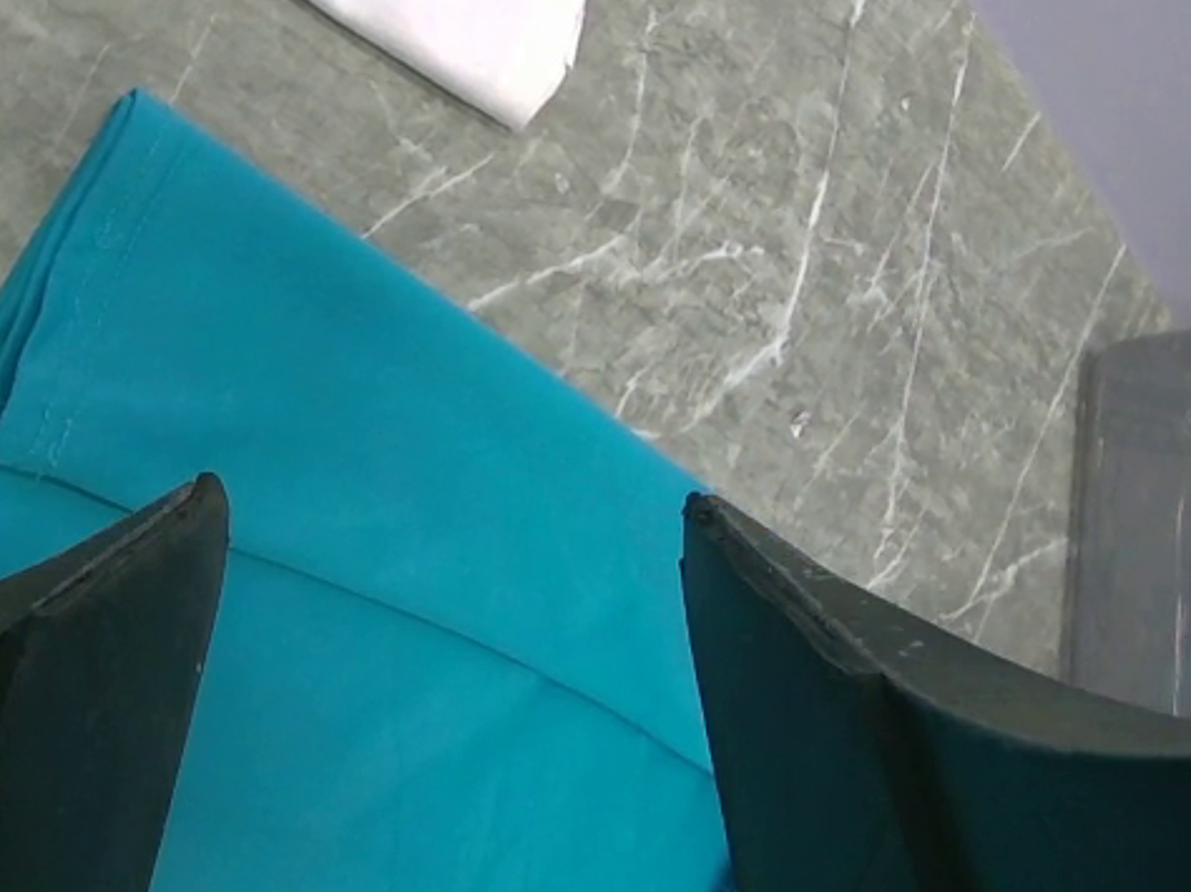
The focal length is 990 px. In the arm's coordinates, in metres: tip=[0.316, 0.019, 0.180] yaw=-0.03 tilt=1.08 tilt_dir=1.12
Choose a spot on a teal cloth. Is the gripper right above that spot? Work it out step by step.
Teal cloth: at (448, 777)
Spot straight below the gripper: (127, 475)
Error right in the image ≈ 0.118 m
Error up in the image ≈ -0.109 m
Image right, in the arm's axes = (cos(yaw), sin(yaw)) = (cos(-0.03), sin(-0.03)) = (1.000, -0.030)
Image up, in the arm's axes = (-sin(yaw), cos(yaw)) = (0.030, 1.000)
Move = error right × image right + error up × image up = 0.118 × (1.000, -0.030) + (-0.109) × (0.030, 1.000) = (0.115, -0.113) m
Target = tip + move = (0.316, 0.019) + (0.115, -0.113) = (0.431, -0.094) m
Distance to move = √(0.115² + (-0.113)²) = 0.161 m
Lined up (within 0.02 m)? 0.161 ≥ 0.02, so no
